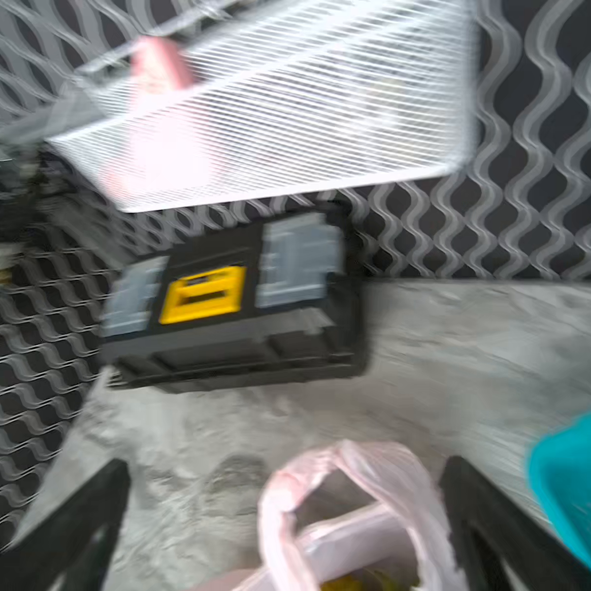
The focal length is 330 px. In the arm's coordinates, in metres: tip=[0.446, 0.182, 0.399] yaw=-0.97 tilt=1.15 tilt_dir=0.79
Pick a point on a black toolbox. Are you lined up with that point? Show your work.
Black toolbox: pixel (236, 311)
Where the gripper would land if lowered straight down: (416, 541)
Error right in the image ~ -0.159 m
Error up in the image ~ 0.218 m
Image right, in the arm's axes = (cos(yaw), sin(yaw)) = (cos(-0.97), sin(-0.97)) = (0.565, -0.825)
Image up, in the arm's axes = (-sin(yaw), cos(yaw)) = (0.825, 0.565)
Move = error right * image right + error up * image up = -0.159 * (0.565, -0.825) + 0.218 * (0.825, 0.565) = (0.090, 0.254) m
New position = tip + move = (0.446, 0.182) + (0.090, 0.254) = (0.536, 0.436) m
Distance to move = sqrt(0.090**2 + 0.254**2) = 0.269 m
Lined up (within 0.02 m)? 0.269 >= 0.02, so no
